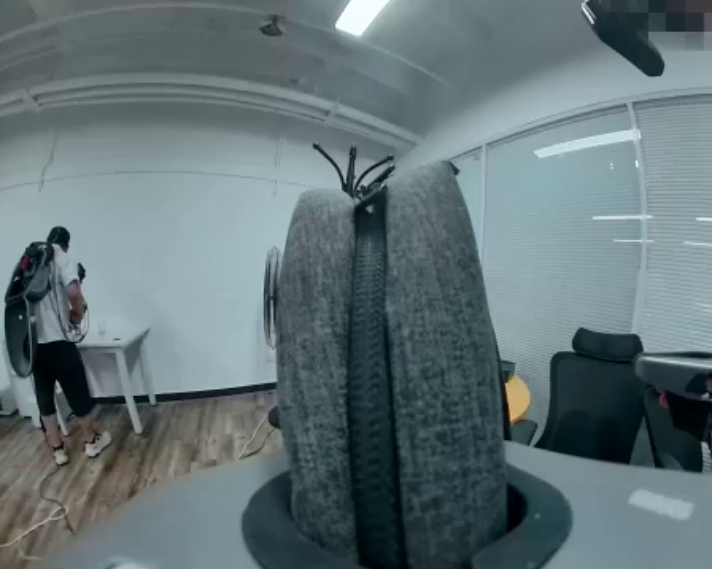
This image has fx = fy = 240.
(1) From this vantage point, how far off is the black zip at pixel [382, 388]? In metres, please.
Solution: Around 0.067 meters.
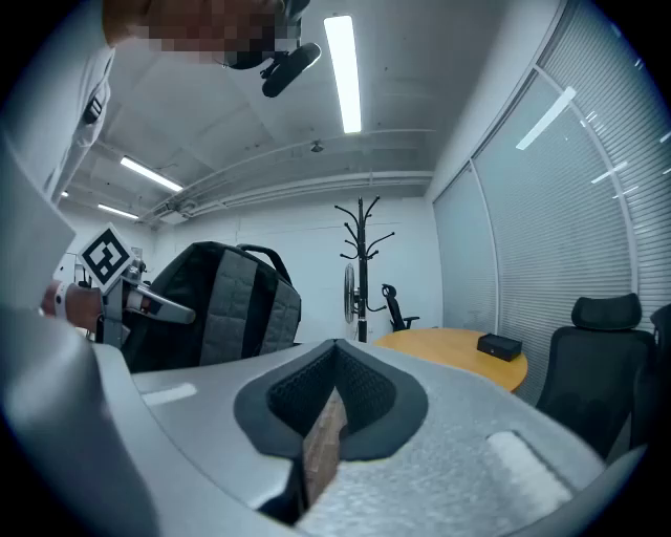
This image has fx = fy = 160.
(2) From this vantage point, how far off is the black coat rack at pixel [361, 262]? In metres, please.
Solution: Around 0.925 meters.
